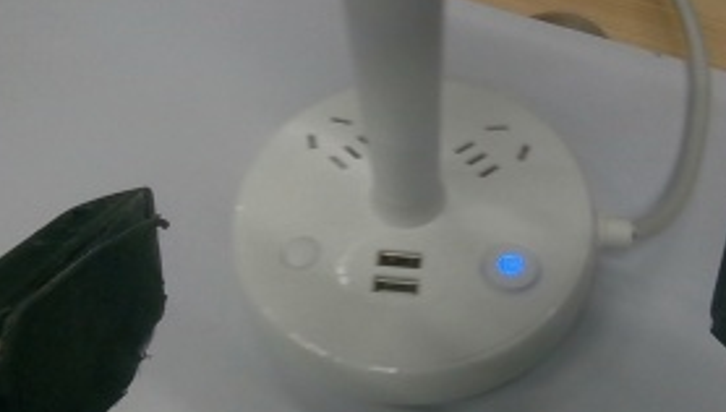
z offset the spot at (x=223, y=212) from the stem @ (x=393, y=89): 91mm
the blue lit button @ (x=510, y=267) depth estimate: 165mm
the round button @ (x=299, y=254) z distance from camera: 175mm
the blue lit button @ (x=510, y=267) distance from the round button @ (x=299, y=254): 63mm
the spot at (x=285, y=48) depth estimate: 279mm
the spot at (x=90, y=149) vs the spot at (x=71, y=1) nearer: the spot at (x=90, y=149)
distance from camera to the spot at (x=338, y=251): 174mm
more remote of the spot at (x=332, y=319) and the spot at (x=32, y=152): the spot at (x=32, y=152)
